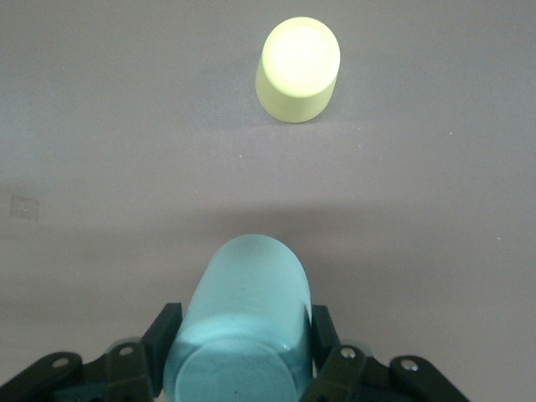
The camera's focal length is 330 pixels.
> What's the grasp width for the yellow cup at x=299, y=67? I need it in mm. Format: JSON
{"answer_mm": 57}
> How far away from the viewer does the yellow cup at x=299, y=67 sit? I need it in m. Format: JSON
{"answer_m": 0.231}
